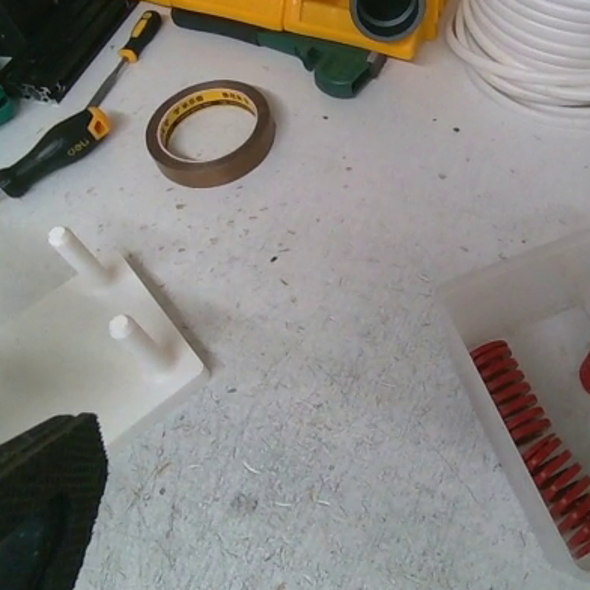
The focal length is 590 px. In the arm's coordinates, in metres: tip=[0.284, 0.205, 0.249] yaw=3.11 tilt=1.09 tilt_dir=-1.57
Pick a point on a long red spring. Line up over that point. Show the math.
Long red spring: pixel (587, 523)
Going straight down, the gripper lands at: (403, 580)
Offset right in the picture ≈ 0.088 m
Offset up in the picture ≈ 0.021 m
Picture right, in the arm's axes = (cos(yaw), sin(yaw)) = (cos(3.11), sin(3.11)) = (-1.000, 0.032)
Picture up, in the arm's axes = (-sin(yaw), cos(yaw)) = (-0.032, -1.000)
Move = offset right · picture right + offset up · picture up = 0.088 · (-1.000, 0.032) + 0.021 · (-0.032, -1.000) = (-0.089, -0.018) m
New position = tip + move = (0.284, 0.205) + (-0.089, -0.018) = (0.195, 0.187) m
Length of the move = √((-0.089)² + (-0.018)²) = 0.091 m
Lined up already (within 0.02 m)? 0.091 ≥ 0.02, so no
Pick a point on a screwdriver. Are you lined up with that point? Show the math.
Screwdriver: pixel (72, 137)
Going straight down, the gripper lands at: (403, 580)
Offset right in the picture ≈ -0.247 m
Offset up in the picture ≈ 0.294 m
Picture right, in the arm's axes = (cos(yaw), sin(yaw)) = (cos(3.11), sin(3.11)) = (-1.000, 0.032)
Picture up, in the arm's axes = (-sin(yaw), cos(yaw)) = (-0.032, -1.000)
Move = offset right · picture right + offset up · picture up = -0.247 · (-1.000, 0.032) + 0.294 · (-0.032, -1.000) = (0.238, -0.302) m
New position = tip + move = (0.284, 0.205) + (0.238, -0.302) = (0.522, -0.097) m
Length of the move = √(0.238² + (-0.302)²) = 0.385 m
Lined up (within 0.02 m)? 0.385 ≥ 0.02, so no
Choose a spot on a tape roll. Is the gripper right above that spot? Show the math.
Tape roll: pixel (196, 175)
Going straight down, the gripper lands at: (403, 580)
Offset right in the picture ≈ -0.144 m
Offset up in the picture ≈ 0.258 m
Picture right, in the arm's axes = (cos(yaw), sin(yaw)) = (cos(3.11), sin(3.11)) = (-1.000, 0.032)
Picture up, in the arm's axes = (-sin(yaw), cos(yaw)) = (-0.032, -1.000)
Move = offset right · picture right + offset up · picture up = -0.144 · (-1.000, 0.032) + 0.258 · (-0.032, -1.000) = (0.136, -0.263) m
New position = tip + move = (0.284, 0.205) + (0.136, -0.263) = (0.420, -0.058) m
Length of the move = √(0.136² + (-0.263)²) = 0.296 m
Lined up (within 0.02 m)? 0.296 ≥ 0.02, so no
